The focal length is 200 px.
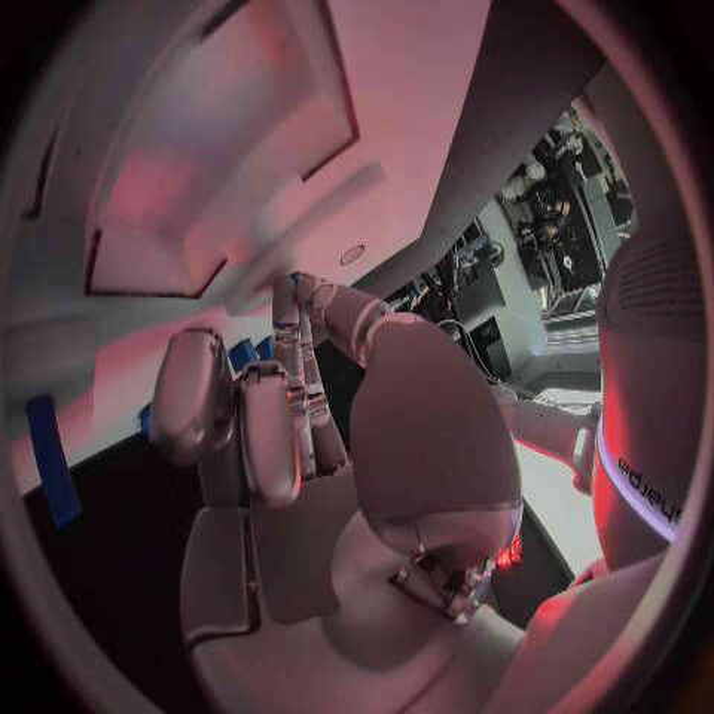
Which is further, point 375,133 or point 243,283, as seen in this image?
point 243,283

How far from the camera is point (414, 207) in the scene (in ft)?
0.481

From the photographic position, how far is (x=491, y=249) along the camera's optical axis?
4.077 feet

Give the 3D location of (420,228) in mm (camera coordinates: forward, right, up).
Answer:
(206, 79, 118)

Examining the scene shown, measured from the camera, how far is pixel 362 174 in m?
0.082

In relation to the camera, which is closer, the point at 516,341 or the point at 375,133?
the point at 375,133

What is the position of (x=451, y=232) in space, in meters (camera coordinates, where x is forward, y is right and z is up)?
(0.320, 0.185, 0.184)

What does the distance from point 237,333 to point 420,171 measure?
16.4 cm

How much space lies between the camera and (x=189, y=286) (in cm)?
5.0

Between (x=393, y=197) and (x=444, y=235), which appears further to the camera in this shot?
(x=444, y=235)

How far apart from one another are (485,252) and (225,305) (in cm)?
178.0

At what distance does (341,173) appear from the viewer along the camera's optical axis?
0.242ft

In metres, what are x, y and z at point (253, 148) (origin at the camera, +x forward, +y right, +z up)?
(0.031, -0.021, 0.036)

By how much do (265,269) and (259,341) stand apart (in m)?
0.105

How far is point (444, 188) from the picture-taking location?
14.5 cm

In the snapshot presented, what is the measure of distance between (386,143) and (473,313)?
1.690 m

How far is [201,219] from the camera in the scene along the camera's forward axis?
0.037 meters

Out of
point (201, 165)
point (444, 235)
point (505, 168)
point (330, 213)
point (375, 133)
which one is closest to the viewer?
point (201, 165)

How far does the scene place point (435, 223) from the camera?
22.7cm

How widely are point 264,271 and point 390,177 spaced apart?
0.083 metres

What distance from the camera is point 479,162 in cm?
12.5

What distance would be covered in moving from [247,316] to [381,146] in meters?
0.123

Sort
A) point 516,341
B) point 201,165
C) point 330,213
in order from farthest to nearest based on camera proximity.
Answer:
point 516,341 > point 330,213 > point 201,165
